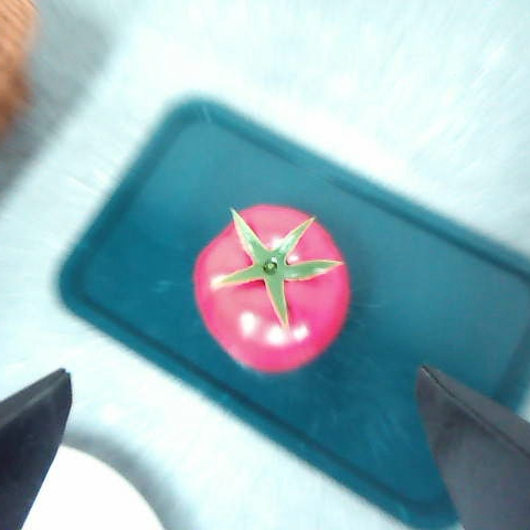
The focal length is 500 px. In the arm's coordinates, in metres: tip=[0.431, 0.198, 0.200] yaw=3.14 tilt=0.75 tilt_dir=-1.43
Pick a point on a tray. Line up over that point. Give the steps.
Tray: pixel (434, 332)
Going straight down, the gripper lands at: (279, 422)
Offset right in the picture ≈ 0.087 m
Offset up in the picture ≈ 0.048 m
Picture right, in the arm's axes = (cos(yaw), sin(yaw)) = (cos(3.14), sin(3.14)) = (-1.000, 0.002)
Picture up, in the arm's axes = (-sin(yaw), cos(yaw)) = (-0.002, -1.000)
Move = offset right × picture right + offset up × picture up = 0.087 × (-1.000, 0.002) + 0.048 × (-0.002, -1.000) = (-0.087, -0.048) m
Goal = tip + move = (0.431, 0.198) + (-0.087, -0.048) = (0.344, 0.150) m
Distance to move = √((-0.087)² + (-0.048)²) = 0.099 m
Lined up before the move (within 0.02 m)? 0.099 ≥ 0.02, so no
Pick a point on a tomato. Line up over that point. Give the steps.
Tomato: pixel (271, 287)
Going straight down, the gripper lands at: (279, 422)
Offset right in the picture ≈ 0.001 m
Offset up in the picture ≈ 0.052 m
Picture right, in the arm's axes = (cos(yaw), sin(yaw)) = (cos(3.14), sin(3.14)) = (-1.000, 0.002)
Picture up, in the arm's axes = (-sin(yaw), cos(yaw)) = (-0.002, -1.000)
Move = offset right × picture right + offset up × picture up = 0.001 × (-1.000, 0.002) + 0.052 × (-0.002, -1.000) = (-0.001, -0.052) m
Goal = tip + move = (0.431, 0.198) + (-0.001, -0.052) = (0.430, 0.146) m
Distance to move = √((-0.001)² + (-0.052)²) = 0.052 m
Lined up before the move (within 0.02 m)? 0.052 ≥ 0.02, so no
